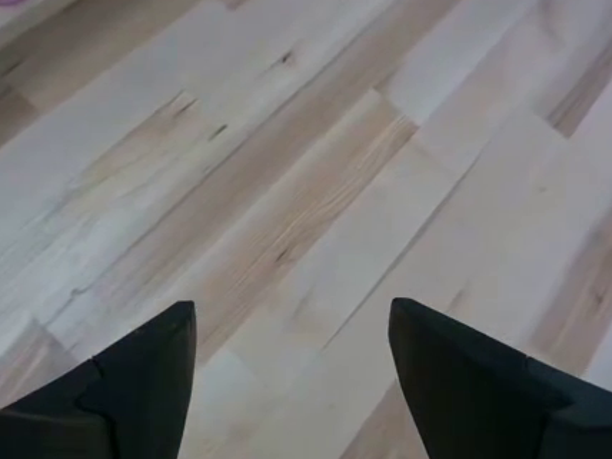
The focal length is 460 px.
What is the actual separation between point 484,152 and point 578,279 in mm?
105

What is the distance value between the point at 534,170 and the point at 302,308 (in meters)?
0.202

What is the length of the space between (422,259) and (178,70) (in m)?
0.202

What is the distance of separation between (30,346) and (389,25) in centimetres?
33.0

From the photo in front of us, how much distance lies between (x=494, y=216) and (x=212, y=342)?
207 mm

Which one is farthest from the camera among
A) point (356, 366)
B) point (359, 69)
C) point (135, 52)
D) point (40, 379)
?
point (359, 69)

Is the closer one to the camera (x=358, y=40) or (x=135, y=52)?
(x=135, y=52)

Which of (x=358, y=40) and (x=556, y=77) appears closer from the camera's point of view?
(x=358, y=40)

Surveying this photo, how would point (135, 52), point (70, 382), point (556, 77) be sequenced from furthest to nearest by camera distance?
1. point (556, 77)
2. point (135, 52)
3. point (70, 382)

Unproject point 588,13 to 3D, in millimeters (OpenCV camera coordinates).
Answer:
(236, -182, 424)

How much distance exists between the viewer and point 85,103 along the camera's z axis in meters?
0.278

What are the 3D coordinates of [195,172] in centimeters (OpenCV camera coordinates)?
(-6.9, -3.5, 28.3)

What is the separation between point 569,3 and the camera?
1.388ft

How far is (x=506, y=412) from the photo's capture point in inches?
2.69

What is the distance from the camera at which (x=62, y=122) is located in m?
0.270

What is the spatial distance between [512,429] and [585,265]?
0.312 m

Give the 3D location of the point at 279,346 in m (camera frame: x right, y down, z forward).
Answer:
(-0.016, 0.067, 0.262)

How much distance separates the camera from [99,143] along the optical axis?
0.272 metres

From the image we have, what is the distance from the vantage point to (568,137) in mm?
371

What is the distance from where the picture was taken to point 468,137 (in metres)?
0.346

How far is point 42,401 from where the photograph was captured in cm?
5.7

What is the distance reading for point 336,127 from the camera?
321 mm

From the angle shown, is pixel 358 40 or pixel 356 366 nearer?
pixel 356 366
